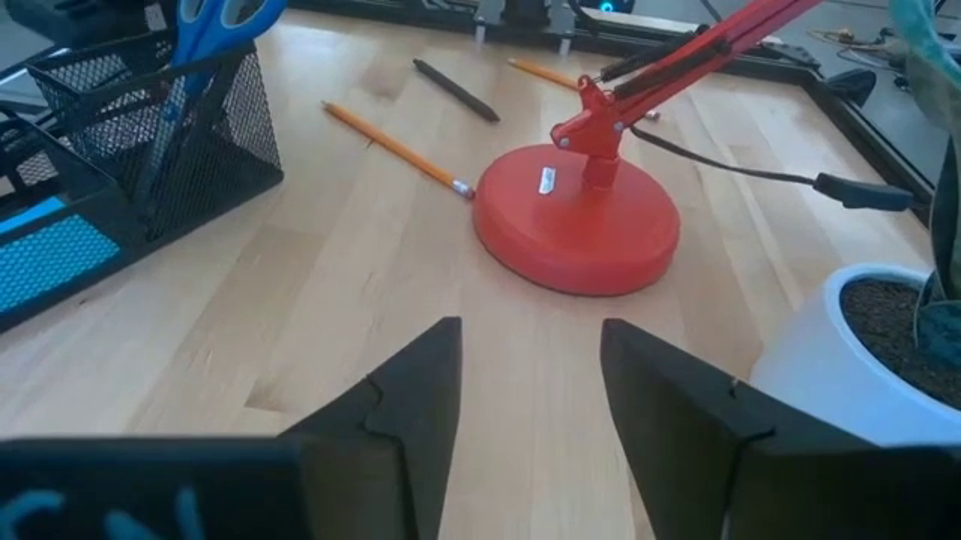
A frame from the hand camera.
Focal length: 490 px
**Which edge of the photo, left or right, is the white pot at (819, 372) farther from?**
Left.

**If an object sitting exactly at the photo's centre swapped places with the organizer at (87, 218), which way would the organizer at (87, 218) move, right or left?**
Right.

